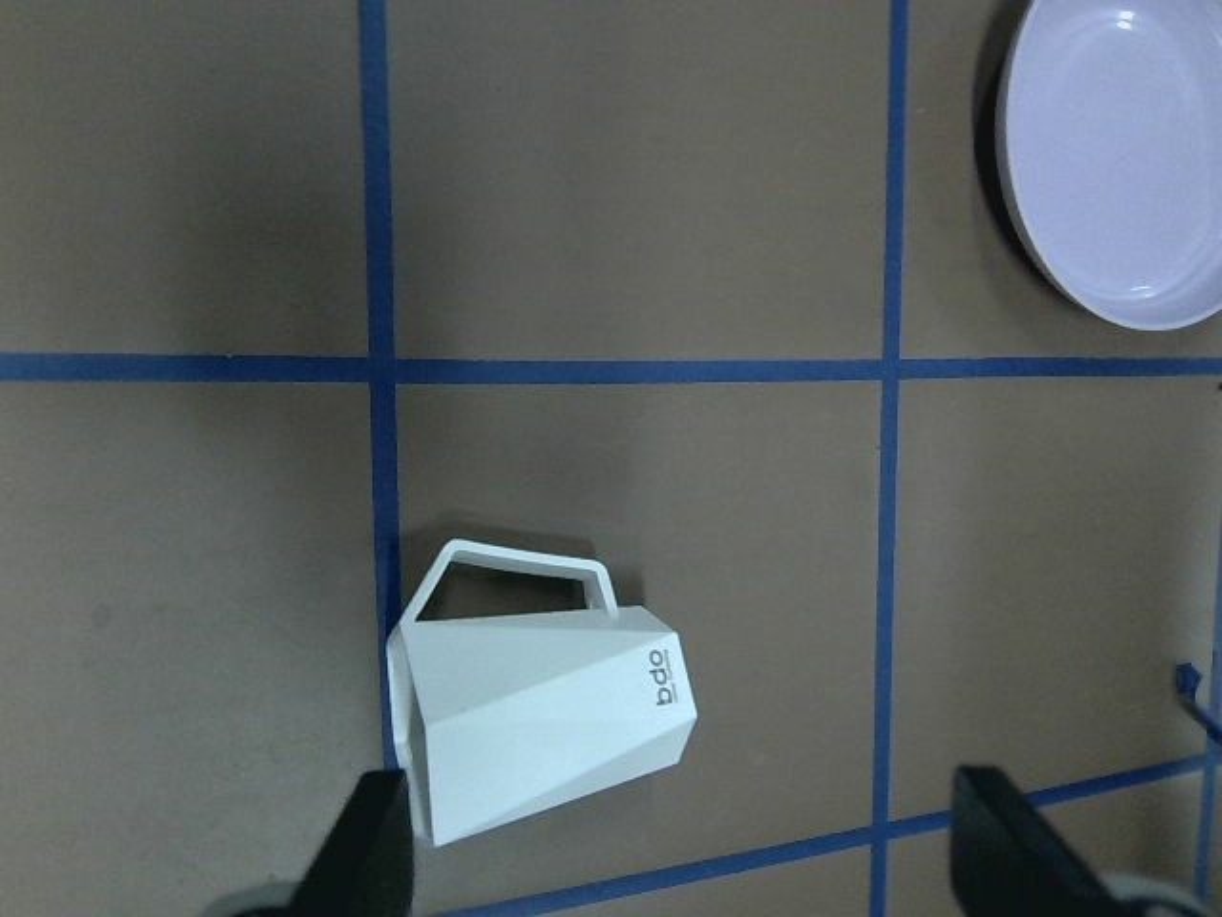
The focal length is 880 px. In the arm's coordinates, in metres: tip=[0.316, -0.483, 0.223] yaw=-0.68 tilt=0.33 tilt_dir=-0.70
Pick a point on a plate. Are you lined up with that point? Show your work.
Plate: pixel (1110, 100)
Spot straight below the gripper: (481, 552)
Gap right in the image ≈ 0.329 m
Gap up in the image ≈ 0.207 m
Image right, in the arm's axes = (cos(yaw), sin(yaw)) = (cos(-0.68), sin(-0.68)) = (0.778, -0.629)
Image up, in the arm's axes = (-sin(yaw), cos(yaw)) = (0.629, 0.778)
Move = gap right · image right + gap up · image up = 0.329 · (0.778, -0.629) + 0.207 · (0.629, 0.778) = (0.386, -0.046) m
Goal = tip + move = (0.316, -0.483) + (0.386, -0.046) = (0.702, -0.529) m
Distance to move = √(0.386² + (-0.046)²) = 0.389 m
Lined up (within 0.02 m)? 0.389 ≥ 0.02, so no
